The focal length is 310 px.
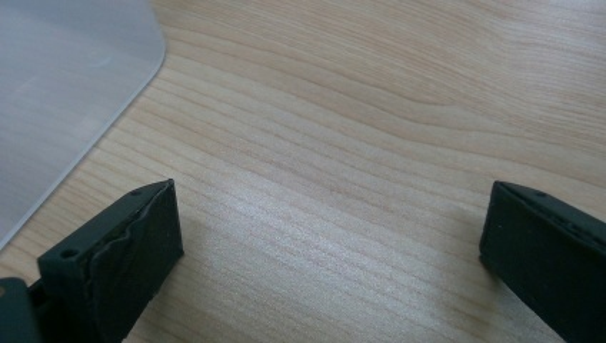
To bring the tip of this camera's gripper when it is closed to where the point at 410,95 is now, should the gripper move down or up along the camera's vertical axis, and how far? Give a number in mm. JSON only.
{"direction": "up", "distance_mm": 37}

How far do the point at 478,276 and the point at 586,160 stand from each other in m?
0.06

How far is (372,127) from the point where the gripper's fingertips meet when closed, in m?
0.03

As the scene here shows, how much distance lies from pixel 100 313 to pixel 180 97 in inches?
3.46

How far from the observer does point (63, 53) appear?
0.13 meters

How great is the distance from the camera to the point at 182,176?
0.11 metres

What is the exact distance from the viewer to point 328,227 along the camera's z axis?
3.93 inches

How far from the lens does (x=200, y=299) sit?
90 mm

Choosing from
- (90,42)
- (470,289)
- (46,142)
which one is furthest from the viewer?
(90,42)

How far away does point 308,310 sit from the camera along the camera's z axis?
0.09 meters

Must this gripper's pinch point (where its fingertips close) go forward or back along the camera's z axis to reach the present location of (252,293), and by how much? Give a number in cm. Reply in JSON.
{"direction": "back", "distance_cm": 2.2}

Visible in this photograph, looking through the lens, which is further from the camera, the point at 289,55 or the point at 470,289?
the point at 289,55

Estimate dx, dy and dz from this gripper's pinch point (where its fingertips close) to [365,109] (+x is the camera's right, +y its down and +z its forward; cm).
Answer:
(1.6, -3.1, 0.9)

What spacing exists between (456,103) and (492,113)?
0.01 m

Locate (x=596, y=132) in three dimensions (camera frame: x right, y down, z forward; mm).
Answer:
(111, -15, 117)

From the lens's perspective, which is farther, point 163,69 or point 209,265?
point 163,69

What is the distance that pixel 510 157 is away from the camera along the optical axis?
112mm

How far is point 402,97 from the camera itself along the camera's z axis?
0.12 metres

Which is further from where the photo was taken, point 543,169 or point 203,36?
point 203,36

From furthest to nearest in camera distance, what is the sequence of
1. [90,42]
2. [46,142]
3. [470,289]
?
[90,42] → [46,142] → [470,289]

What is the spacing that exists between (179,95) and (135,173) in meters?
0.04

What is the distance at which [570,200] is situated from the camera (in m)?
0.10

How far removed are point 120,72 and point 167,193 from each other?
8.2 centimetres

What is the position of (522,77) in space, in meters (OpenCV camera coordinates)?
(0.092, -0.039, 0.129)

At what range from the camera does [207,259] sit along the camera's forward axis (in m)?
0.10

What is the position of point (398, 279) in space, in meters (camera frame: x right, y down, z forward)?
(0.029, 0.033, 0.093)

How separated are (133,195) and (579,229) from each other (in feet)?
0.31
